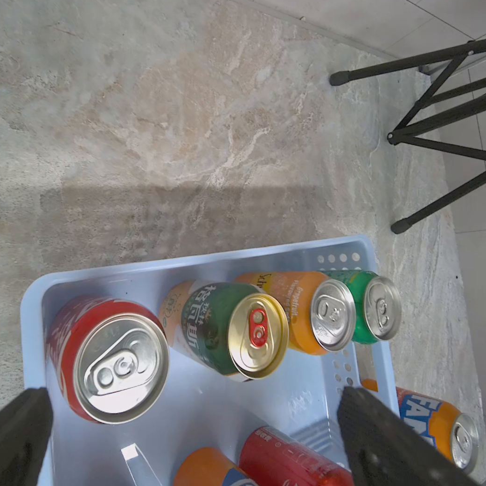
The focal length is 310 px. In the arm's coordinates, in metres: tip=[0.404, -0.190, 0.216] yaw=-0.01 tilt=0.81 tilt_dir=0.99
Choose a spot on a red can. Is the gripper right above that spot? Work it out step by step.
Red can: at (108, 348)
Spot straight below the gripper: (118, 348)
Gap right in the picture ≈ -0.005 m
Gap up in the picture ≈ 0.001 m
Picture right, in the arm's axes = (cos(yaw), sin(yaw)) = (cos(-0.01), sin(-0.01)) = (1.000, -0.010)
Picture up, in the arm's axes = (-sin(yaw), cos(yaw)) = (0.010, 1.000)
Move = gap right · picture right + gap up · picture up = -0.005 · (1.000, -0.010) + 0.001 · (0.010, 1.000) = (-0.005, 0.001) m
Goal = tip + move = (0.404, -0.190) + (-0.005, 0.001) = (0.399, -0.189) m
Distance to move = √((-0.005)² + 0.001²) = 0.005 m
Lined up (within 0.02 m)? 0.005 < 0.02, so yes
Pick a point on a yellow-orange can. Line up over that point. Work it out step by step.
Yellow-orange can: at (316, 301)
Spot straight below the gripper: (118, 348)
Gap right in the picture ≈ 0.155 m
Gap up in the picture ≈ 0.019 m
Picture right, in the arm's axes = (cos(yaw), sin(yaw)) = (cos(-0.01), sin(-0.01)) = (1.000, -0.010)
Picture up, in the arm's axes = (-sin(yaw), cos(yaw)) = (0.010, 1.000)
Move = gap right · picture right + gap up · picture up = 0.155 · (1.000, -0.010) + 0.019 · (0.010, 1.000) = (0.155, 0.017) m
Goal = tip + move = (0.404, -0.190) + (0.155, 0.017) = (0.559, -0.173) m
Distance to move = √(0.155² + 0.017²) = 0.156 m
Lined up before moving (within 0.02 m)? 0.156 ≥ 0.02, so no
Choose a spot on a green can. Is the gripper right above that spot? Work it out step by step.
Green can: at (375, 295)
Spot straight below the gripper: (118, 348)
Gap right in the picture ≈ 0.229 m
Gap up in the picture ≈ 0.021 m
Picture right, in the arm's axes = (cos(yaw), sin(yaw)) = (cos(-0.01), sin(-0.01)) = (1.000, -0.010)
Picture up, in the arm's axes = (-sin(yaw), cos(yaw)) = (0.010, 1.000)
Move = gap right · picture right + gap up · picture up = 0.229 · (1.000, -0.010) + 0.021 · (0.010, 1.000) = (0.229, 0.019) m
Goal = tip + move = (0.404, -0.190) + (0.229, 0.019) = (0.633, -0.171) m
Distance to move = √(0.229² + 0.019²) = 0.230 m
Lined up (within 0.02 m)? 0.230 ≥ 0.02, so no
